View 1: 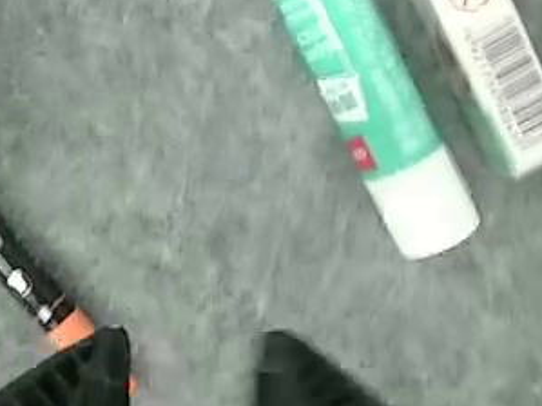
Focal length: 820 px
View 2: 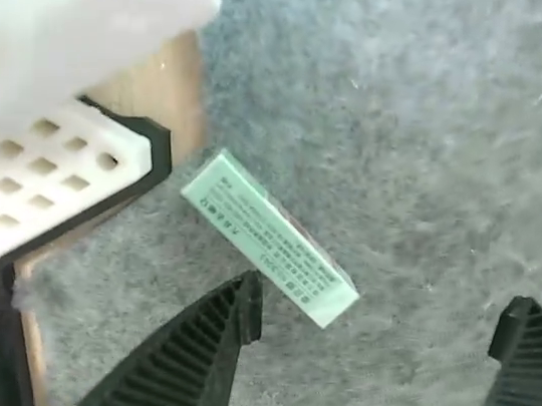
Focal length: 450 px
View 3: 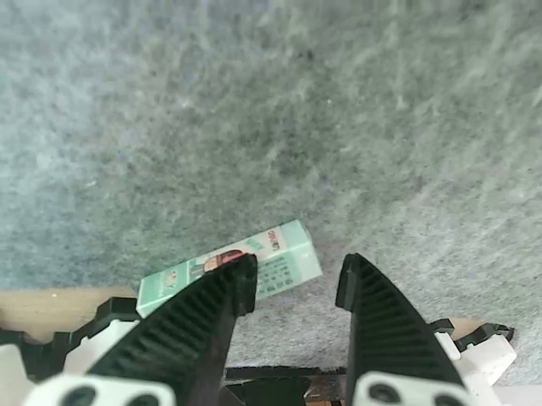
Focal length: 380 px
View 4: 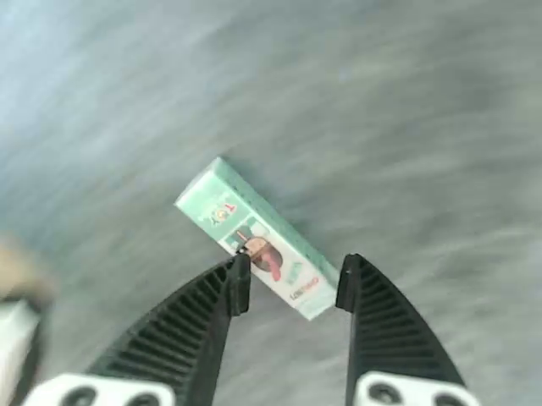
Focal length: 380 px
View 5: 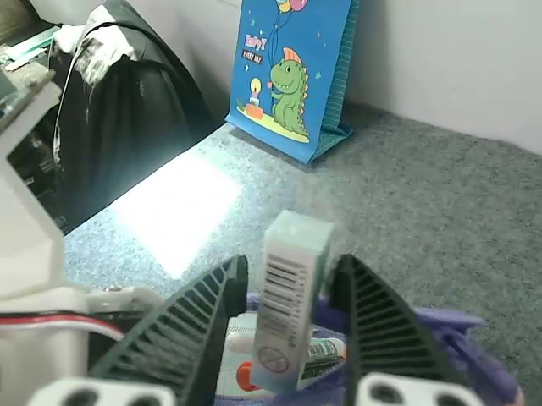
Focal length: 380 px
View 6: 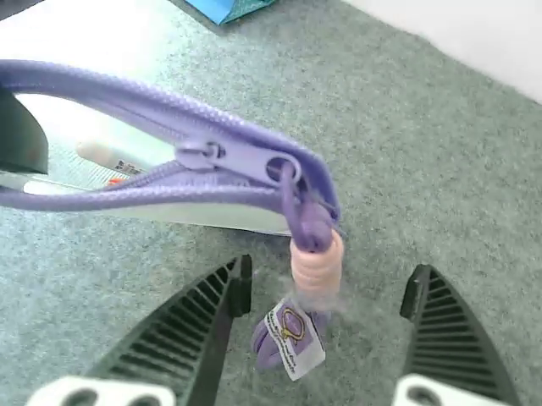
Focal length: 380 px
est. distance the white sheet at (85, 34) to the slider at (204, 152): 16.5 in
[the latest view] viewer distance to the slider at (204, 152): 4.4 in
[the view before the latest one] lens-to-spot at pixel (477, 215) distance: 14.6 in
